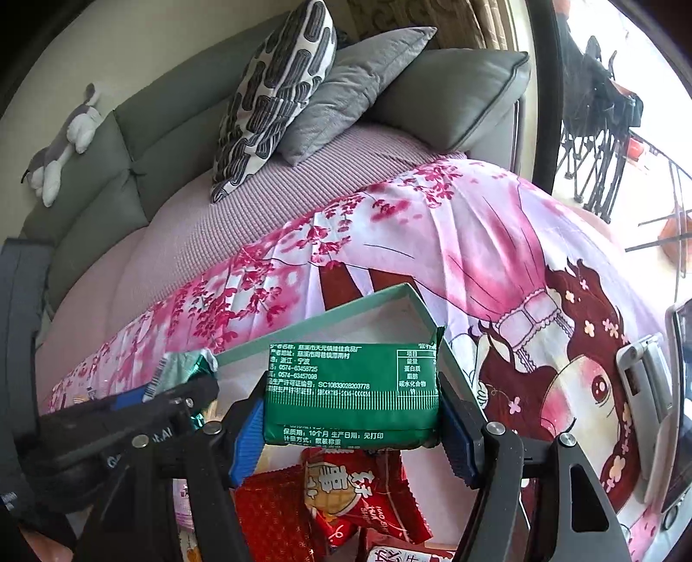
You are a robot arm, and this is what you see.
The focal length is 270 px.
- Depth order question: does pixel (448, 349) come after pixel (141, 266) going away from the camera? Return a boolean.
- False
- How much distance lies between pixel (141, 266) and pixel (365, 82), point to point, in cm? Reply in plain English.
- It's about 54.1 cm.
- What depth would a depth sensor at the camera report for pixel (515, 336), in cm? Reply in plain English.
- I'd say 16.3 cm.
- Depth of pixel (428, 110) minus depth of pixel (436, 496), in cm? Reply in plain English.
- Something like 22.7 cm.
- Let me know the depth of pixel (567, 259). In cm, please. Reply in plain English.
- 18.2 cm.
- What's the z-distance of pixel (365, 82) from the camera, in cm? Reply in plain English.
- Somewhere near 34.9 cm.
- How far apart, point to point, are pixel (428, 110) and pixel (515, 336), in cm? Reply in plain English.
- Looks like 39.7 cm.
